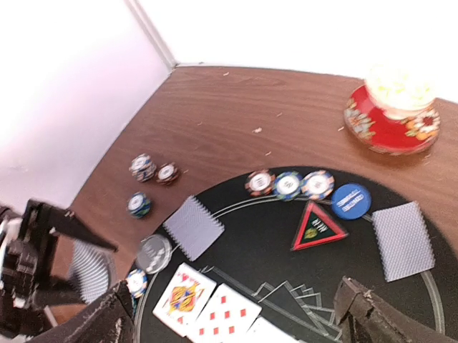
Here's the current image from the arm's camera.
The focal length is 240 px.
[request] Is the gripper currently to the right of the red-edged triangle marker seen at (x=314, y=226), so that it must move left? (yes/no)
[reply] no
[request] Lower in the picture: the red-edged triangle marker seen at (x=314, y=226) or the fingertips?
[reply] the fingertips
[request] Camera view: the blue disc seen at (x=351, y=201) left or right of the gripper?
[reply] right
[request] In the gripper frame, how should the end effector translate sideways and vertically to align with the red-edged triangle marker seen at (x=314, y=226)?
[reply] right by 3.9 in; down by 3.6 in
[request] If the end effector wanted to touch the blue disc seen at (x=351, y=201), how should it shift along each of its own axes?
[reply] right by 5.8 in; down by 2.5 in; forward by 7.1 in
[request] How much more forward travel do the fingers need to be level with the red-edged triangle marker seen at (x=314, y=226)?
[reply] approx. 6.6 in
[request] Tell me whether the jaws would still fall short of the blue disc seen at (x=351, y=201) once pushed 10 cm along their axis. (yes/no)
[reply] yes
